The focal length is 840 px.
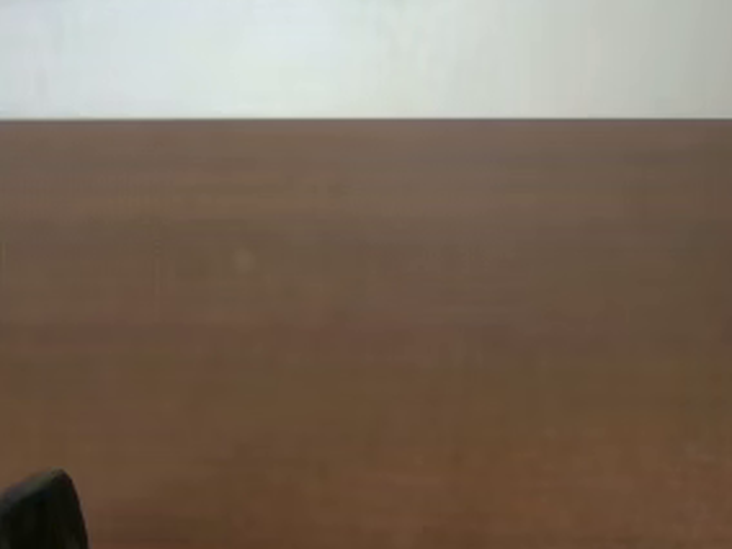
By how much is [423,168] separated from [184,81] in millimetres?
205

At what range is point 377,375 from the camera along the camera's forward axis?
385 millimetres

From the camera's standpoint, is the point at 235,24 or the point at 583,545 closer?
the point at 583,545

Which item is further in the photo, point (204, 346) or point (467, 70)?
point (467, 70)

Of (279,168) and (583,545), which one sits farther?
(279,168)

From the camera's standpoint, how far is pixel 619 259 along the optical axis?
0.442m

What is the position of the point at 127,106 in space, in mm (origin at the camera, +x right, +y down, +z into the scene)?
(-176, -127, 658)

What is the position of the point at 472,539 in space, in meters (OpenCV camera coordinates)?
(0.039, 0.094, 0.302)

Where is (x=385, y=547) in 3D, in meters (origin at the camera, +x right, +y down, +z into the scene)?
(0.008, 0.097, 0.305)

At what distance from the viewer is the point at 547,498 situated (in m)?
0.313

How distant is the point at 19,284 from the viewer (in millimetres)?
479

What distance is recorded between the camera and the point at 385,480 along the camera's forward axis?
0.331m

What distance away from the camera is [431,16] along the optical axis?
22.84 inches

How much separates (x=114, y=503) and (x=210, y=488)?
35mm

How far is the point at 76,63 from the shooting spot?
645 mm

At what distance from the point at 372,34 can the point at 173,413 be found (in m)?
0.328

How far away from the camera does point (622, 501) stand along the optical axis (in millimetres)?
307

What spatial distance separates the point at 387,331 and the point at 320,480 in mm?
96

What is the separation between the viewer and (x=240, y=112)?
645 millimetres

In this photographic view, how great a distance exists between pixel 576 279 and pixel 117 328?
231 mm

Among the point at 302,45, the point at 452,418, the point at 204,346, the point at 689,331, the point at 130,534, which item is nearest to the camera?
the point at 130,534

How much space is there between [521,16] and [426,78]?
0.273 feet

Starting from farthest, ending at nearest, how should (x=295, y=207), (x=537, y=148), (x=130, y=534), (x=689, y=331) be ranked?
1. (x=537, y=148)
2. (x=295, y=207)
3. (x=689, y=331)
4. (x=130, y=534)
